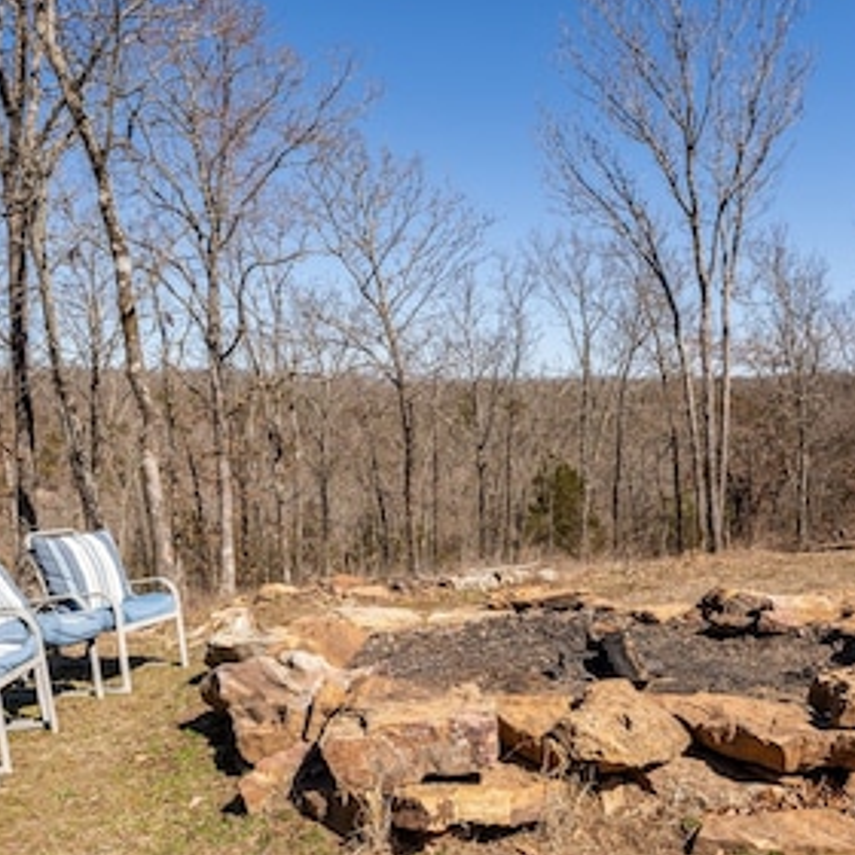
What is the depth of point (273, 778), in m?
3.084
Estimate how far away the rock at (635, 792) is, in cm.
279.1
